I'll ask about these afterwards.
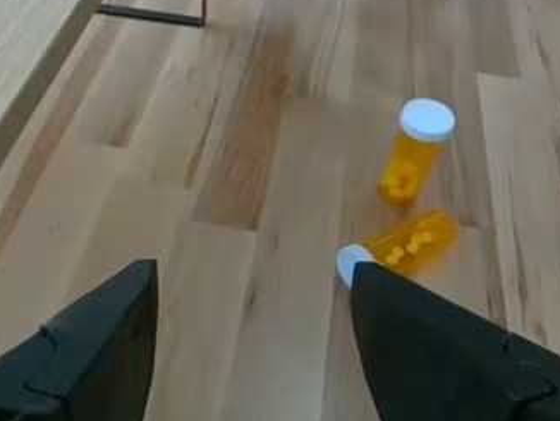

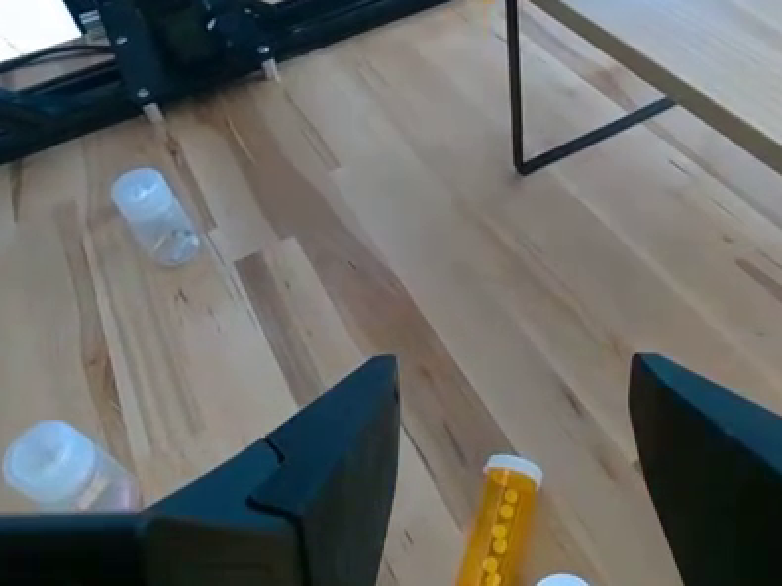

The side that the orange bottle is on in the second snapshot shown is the right.
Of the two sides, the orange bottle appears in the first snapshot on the right.
